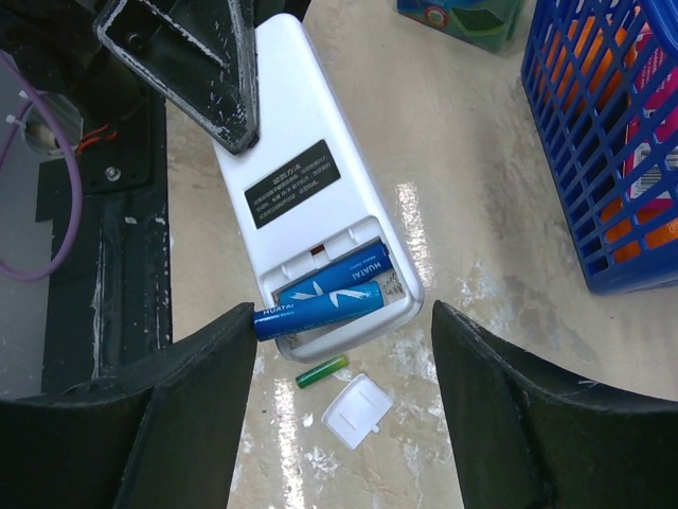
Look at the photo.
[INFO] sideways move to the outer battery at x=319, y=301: Left by 0.8 cm
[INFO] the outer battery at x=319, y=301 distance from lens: 13.6 cm
